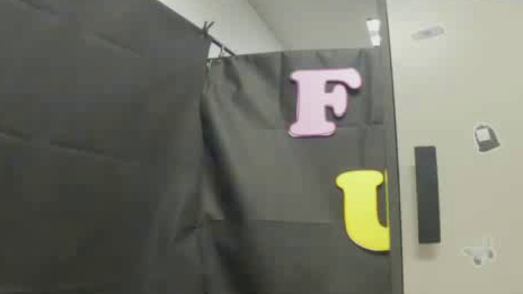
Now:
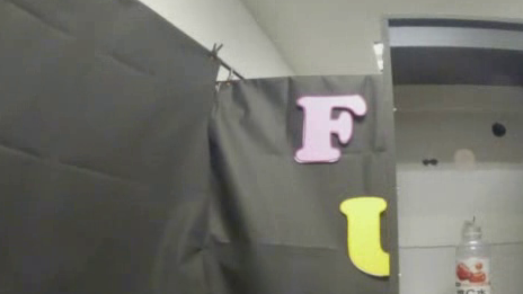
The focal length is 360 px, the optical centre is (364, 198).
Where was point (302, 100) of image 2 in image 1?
[295, 74]
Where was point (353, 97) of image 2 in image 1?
[347, 70]
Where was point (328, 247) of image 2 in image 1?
[325, 222]
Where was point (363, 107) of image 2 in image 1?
[358, 80]
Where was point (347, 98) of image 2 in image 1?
[341, 71]
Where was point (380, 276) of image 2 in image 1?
[379, 251]
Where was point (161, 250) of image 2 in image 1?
[155, 231]
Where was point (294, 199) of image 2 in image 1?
[289, 174]
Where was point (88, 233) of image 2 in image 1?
[79, 216]
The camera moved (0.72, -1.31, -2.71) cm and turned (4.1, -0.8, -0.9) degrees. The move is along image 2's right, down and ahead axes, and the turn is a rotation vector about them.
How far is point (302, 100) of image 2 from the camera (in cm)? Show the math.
In image 1: (295, 74)
Lens distortion: too large to triangulate
Depth ~ 156.1 cm
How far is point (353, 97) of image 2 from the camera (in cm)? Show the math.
In image 1: (347, 70)
Lens distortion: too large to triangulate
Depth ~ 156.8 cm
